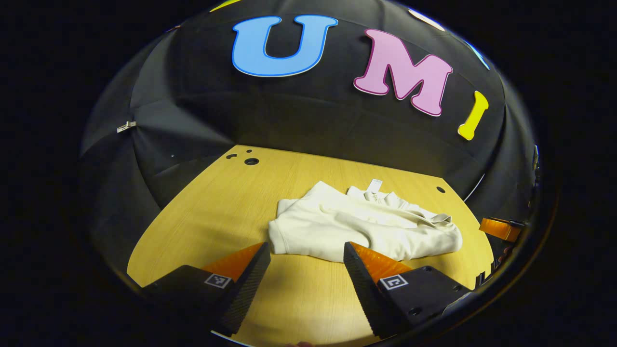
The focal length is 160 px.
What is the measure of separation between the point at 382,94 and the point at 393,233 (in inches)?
16.30

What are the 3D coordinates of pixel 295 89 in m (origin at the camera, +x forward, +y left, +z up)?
(0.378, 0.036, 0.285)

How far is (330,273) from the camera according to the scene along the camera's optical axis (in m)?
0.22

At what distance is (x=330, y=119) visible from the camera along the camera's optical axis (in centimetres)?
46.9

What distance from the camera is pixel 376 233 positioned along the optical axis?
0.858 feet

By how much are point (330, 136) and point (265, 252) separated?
0.49 m

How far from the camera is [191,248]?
216 mm

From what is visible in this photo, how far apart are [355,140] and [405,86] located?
0.29 m

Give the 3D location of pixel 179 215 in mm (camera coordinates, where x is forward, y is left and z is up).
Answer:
(285, 331, -112)

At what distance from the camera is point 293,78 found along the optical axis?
0.34m

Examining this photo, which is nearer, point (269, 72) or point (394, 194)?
point (269, 72)

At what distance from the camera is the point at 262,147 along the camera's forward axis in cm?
63.2

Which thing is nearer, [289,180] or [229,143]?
[289,180]

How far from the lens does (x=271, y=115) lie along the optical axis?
467 millimetres

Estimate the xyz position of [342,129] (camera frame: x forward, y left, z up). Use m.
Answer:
(0.499, -0.118, 0.185)

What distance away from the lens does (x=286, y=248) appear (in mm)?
245

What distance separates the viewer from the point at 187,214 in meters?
0.29

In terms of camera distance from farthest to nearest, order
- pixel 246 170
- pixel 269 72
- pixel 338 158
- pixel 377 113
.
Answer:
pixel 338 158 → pixel 246 170 → pixel 377 113 → pixel 269 72

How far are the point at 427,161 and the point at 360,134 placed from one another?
0.36 m

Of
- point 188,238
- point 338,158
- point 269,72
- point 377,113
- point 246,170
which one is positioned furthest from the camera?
point 338,158

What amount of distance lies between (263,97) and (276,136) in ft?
0.59

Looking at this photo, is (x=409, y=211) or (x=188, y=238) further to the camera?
(x=409, y=211)

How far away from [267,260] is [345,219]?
0.723 feet
